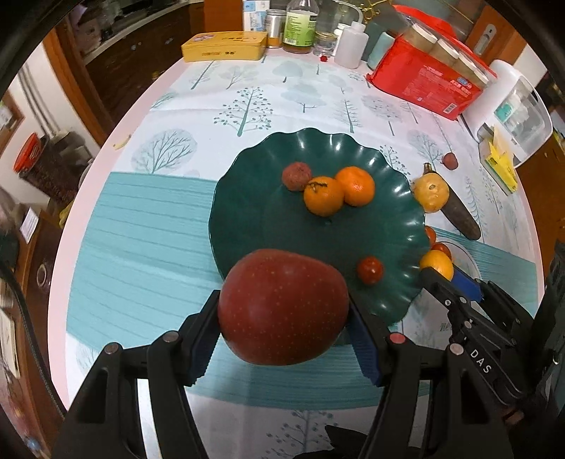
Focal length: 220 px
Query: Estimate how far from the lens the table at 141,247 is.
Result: About 20.2 centimeters.
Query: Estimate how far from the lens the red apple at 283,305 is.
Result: About 7.8 centimeters.
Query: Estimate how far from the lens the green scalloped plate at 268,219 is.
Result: About 22.1 centimeters.
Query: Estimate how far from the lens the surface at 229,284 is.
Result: About 9.0 centimeters.
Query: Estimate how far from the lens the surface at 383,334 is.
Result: About 7.3 centimeters.
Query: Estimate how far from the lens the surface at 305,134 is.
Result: About 24.1 centimeters.
